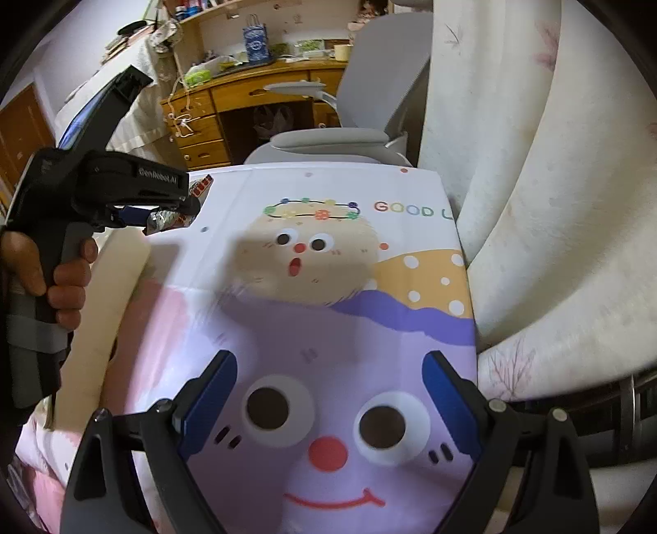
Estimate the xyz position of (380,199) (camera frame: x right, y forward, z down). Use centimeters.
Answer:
(6.9, 33.2, -11.6)

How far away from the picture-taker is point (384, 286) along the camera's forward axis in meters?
0.258

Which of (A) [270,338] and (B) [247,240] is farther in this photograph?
(B) [247,240]

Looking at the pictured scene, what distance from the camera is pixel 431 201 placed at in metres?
0.326

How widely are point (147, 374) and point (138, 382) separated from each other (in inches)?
0.70

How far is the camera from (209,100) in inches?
34.27

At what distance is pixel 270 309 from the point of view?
0.251 m

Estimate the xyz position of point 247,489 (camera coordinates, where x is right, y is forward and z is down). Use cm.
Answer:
(-7.3, 15.6, 18.2)

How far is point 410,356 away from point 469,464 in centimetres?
12.3

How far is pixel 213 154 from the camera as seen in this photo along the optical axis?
3.813ft

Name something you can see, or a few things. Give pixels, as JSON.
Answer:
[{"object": "cream blanket", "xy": [554, 205]}]

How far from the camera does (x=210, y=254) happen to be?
11.70 inches

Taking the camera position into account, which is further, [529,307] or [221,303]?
[221,303]

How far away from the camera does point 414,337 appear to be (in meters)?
0.226

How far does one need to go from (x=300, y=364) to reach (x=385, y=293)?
0.110 meters

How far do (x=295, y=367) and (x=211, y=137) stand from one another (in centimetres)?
133.5

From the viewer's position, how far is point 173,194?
0.449 ft

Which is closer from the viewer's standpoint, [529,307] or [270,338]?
[529,307]
